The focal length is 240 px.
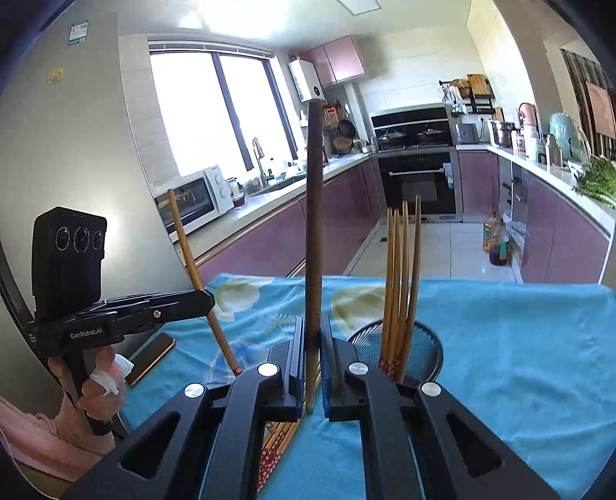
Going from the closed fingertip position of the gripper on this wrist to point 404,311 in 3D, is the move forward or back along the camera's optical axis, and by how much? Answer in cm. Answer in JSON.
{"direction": "forward", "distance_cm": 6.3}

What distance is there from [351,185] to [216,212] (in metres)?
1.22

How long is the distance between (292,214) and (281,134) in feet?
4.89

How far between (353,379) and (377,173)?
8.088ft

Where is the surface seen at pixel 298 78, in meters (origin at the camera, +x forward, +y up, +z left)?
(1.933, 2.003, 0.122)

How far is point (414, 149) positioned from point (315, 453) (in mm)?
2377

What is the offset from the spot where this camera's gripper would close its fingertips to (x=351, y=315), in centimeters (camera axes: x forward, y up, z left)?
(23.4, -4.1, -6.5)

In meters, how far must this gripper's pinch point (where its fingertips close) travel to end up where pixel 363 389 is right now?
0.06

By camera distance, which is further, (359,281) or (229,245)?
(229,245)

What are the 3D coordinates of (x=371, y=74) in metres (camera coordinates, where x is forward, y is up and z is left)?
(2.024, 2.257, -0.729)

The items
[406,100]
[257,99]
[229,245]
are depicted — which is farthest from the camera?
[406,100]

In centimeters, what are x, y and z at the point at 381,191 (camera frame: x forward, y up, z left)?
(230.5, 77.9, -74.8)

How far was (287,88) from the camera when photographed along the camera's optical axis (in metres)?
1.92

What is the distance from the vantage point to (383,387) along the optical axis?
67mm

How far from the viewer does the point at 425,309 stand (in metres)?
0.32

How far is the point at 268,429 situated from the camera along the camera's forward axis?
8.68 inches

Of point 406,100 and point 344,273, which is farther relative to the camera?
point 406,100

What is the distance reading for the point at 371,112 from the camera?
2279 mm

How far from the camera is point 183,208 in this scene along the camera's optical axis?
87.4cm

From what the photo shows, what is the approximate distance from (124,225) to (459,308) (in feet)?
2.33

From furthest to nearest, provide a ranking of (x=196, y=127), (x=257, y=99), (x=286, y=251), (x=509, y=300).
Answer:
(x=257, y=99) → (x=196, y=127) → (x=286, y=251) → (x=509, y=300)

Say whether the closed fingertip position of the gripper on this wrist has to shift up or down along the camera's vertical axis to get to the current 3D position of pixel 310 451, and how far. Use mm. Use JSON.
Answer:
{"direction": "down", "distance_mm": 158}

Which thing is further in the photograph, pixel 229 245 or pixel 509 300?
pixel 229 245

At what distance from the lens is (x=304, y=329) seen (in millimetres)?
107

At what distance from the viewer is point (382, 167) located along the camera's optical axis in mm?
2169

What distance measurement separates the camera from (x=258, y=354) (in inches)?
13.48

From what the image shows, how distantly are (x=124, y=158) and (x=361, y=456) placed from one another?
0.74 meters
